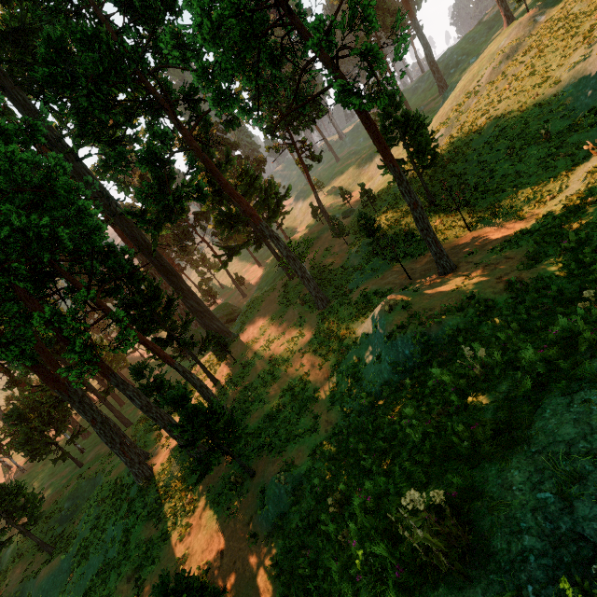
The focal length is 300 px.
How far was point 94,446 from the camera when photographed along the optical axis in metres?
34.7

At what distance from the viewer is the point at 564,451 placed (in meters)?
2.98

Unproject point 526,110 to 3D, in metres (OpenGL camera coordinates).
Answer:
(14.85, 12.24, -19.44)

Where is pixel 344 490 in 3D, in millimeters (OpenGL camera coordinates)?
(1482, -6151, -9578)

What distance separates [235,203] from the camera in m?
32.4

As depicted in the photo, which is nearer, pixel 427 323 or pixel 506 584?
pixel 506 584

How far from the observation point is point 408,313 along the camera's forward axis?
13594 mm

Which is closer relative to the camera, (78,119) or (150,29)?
(78,119)

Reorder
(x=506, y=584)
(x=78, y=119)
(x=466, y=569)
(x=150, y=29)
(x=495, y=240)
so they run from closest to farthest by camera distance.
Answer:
(x=506, y=584) < (x=466, y=569) < (x=495, y=240) < (x=78, y=119) < (x=150, y=29)

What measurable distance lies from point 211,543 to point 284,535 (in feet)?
13.6

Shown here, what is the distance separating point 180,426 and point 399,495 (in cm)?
1151

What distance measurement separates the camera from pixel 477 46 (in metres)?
51.0

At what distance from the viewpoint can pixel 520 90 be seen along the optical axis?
2098 cm

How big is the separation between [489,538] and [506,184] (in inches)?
815

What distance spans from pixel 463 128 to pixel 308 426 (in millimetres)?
27402

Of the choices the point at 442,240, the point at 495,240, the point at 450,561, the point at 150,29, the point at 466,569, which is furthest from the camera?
the point at 150,29

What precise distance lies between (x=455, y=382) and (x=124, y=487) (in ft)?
80.4

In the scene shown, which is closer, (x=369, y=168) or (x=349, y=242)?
(x=349, y=242)

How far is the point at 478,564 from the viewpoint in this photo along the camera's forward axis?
263cm

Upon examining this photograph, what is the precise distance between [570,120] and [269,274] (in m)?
38.4

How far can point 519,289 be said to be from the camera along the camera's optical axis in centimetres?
1080

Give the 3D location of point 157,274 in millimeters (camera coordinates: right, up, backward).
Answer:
(-18568, 3125, -39219)

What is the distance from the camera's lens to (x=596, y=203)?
11195 millimetres
